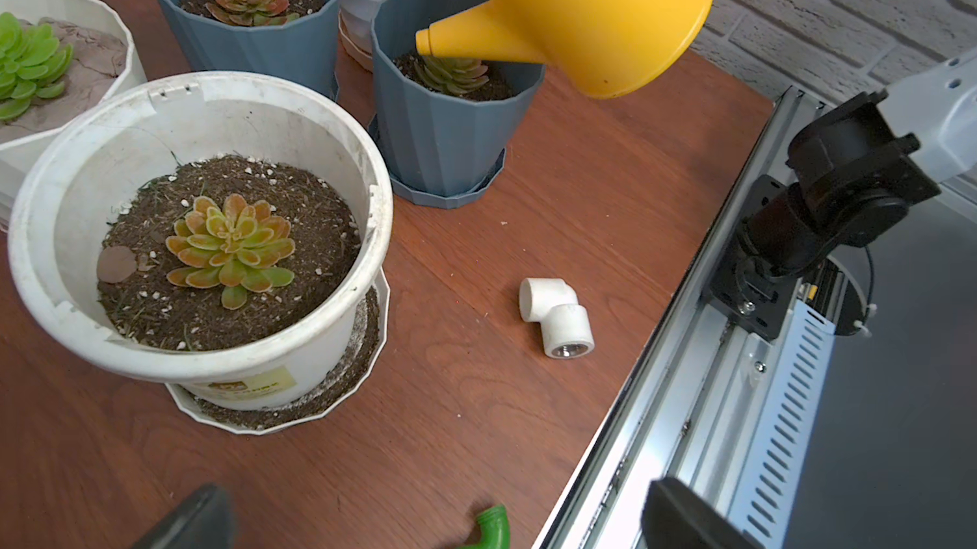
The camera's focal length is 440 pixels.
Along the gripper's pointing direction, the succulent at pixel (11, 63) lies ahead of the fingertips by 210 millimetres.
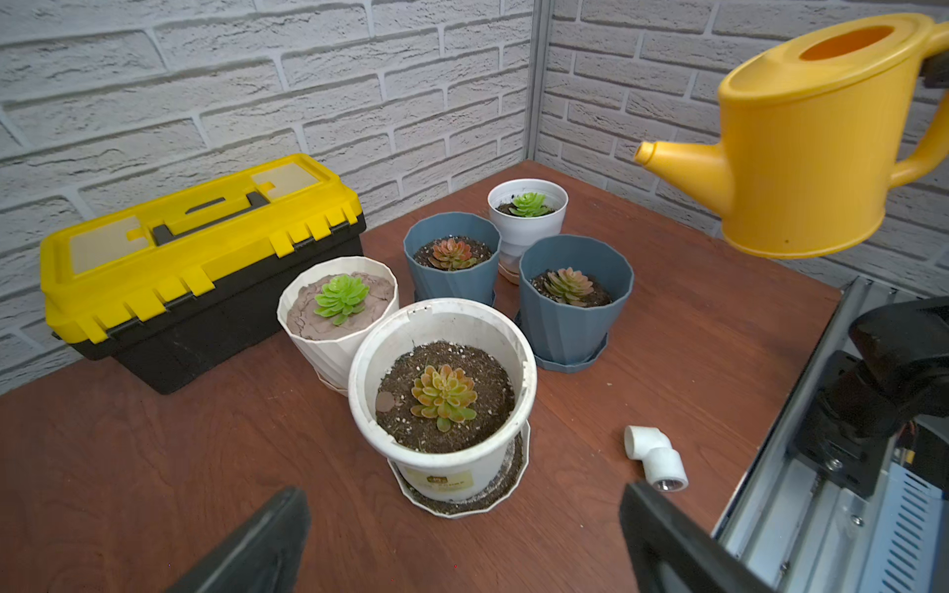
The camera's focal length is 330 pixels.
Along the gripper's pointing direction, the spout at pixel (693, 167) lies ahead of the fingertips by 224 millimetres.
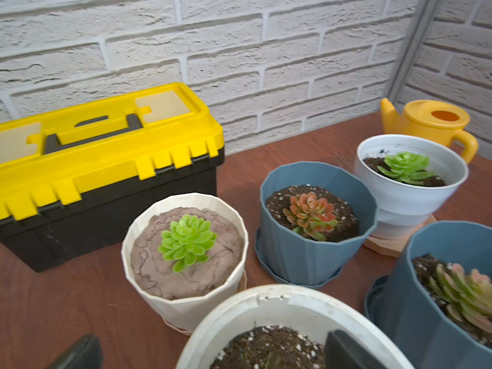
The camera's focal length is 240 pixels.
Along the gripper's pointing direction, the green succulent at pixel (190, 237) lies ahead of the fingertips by 162 millimetres.
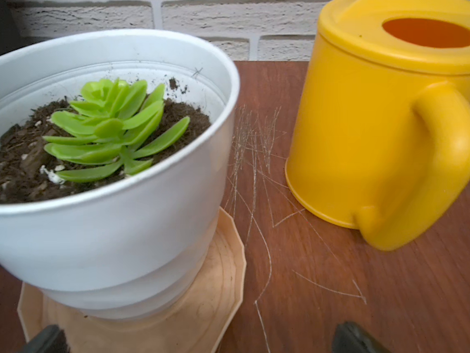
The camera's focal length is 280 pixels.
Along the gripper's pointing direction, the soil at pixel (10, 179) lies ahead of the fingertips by 43 millimetres.
